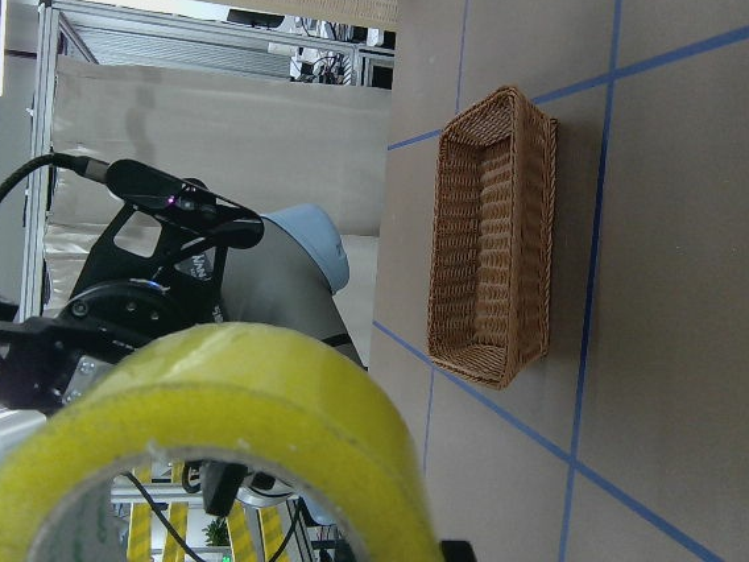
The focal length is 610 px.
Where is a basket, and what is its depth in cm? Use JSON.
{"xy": [495, 193], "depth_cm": 83.5}
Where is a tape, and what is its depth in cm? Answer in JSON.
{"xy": [260, 396], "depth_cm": 13.4}
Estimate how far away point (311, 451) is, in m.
0.131
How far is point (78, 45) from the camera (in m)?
1.969
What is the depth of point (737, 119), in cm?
46.8
